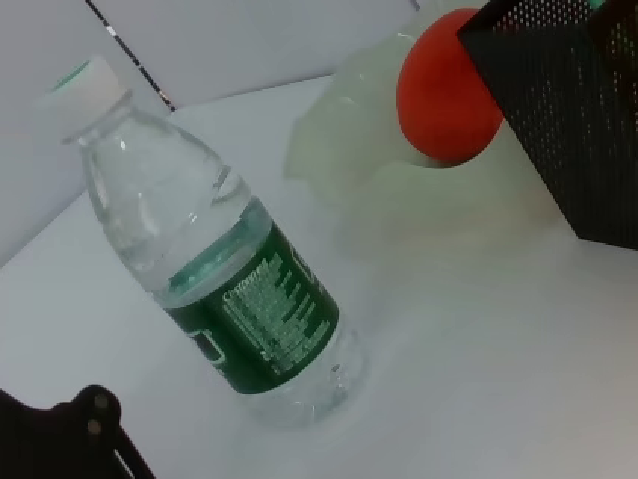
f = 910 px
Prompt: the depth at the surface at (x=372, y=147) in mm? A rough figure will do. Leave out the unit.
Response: 537

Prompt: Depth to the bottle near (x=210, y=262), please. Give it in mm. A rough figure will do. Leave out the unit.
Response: 364

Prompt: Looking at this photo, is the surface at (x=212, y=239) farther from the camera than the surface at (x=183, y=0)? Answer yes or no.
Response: no

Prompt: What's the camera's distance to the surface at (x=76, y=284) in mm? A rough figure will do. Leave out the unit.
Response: 729

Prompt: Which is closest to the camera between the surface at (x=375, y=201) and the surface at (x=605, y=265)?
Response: surface at (x=605, y=265)

